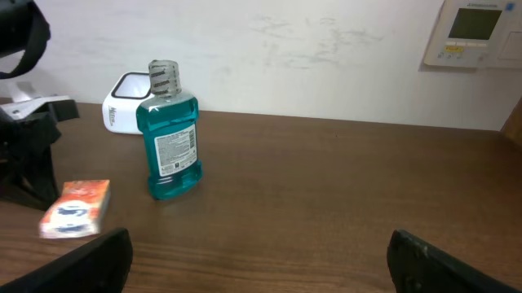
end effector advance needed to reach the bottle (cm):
22.0
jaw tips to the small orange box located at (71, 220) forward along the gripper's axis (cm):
14.8
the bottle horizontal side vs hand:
left
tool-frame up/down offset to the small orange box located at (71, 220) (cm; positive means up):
-11.8
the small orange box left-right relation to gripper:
left
